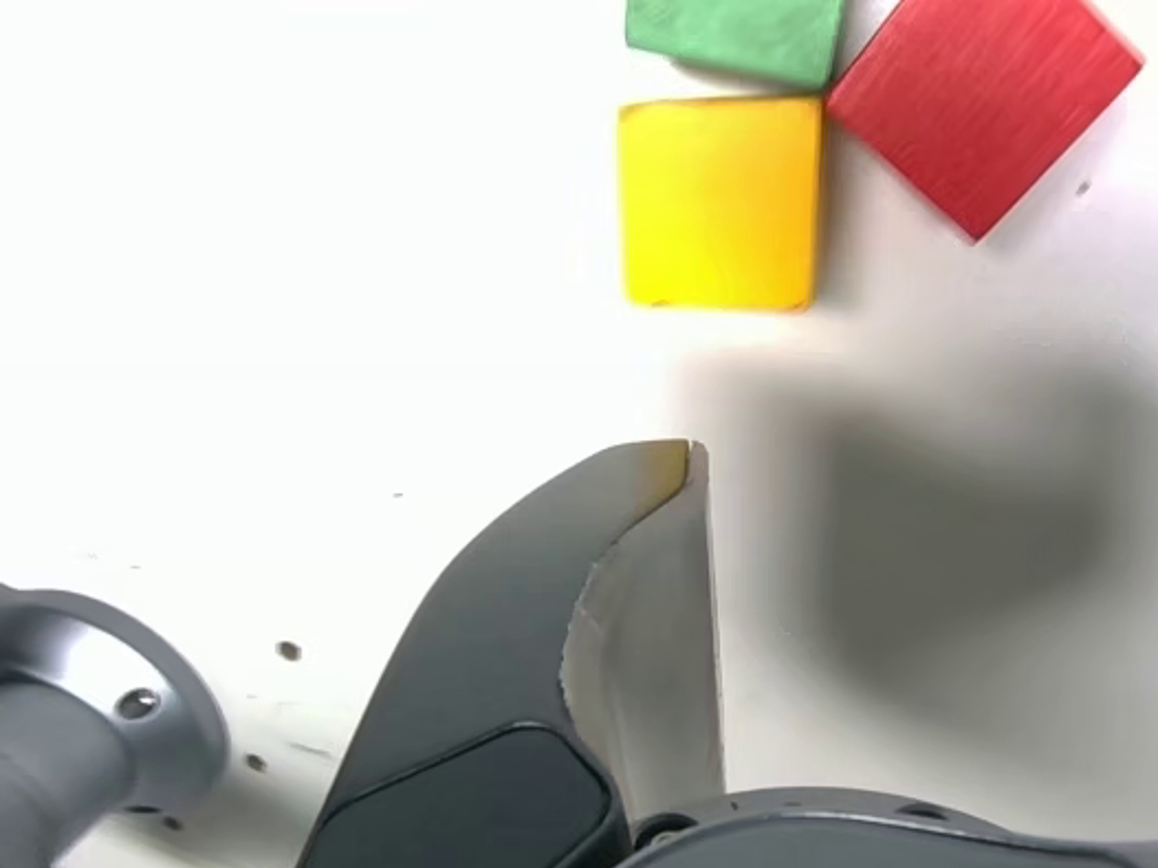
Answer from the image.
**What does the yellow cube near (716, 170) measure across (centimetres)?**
3.9cm

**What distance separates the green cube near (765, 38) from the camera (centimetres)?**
15.7cm

